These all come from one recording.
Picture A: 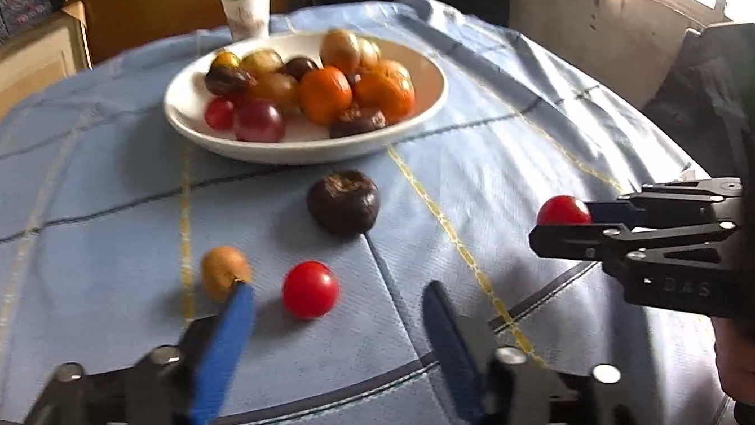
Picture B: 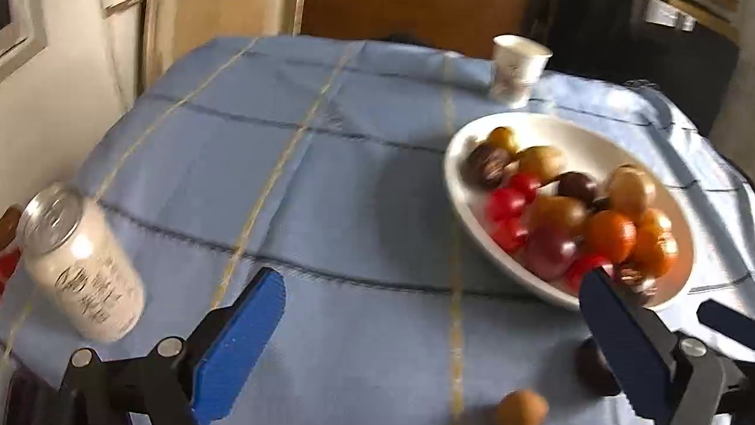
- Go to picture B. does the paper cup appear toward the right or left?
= right
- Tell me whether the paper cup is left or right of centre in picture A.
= left
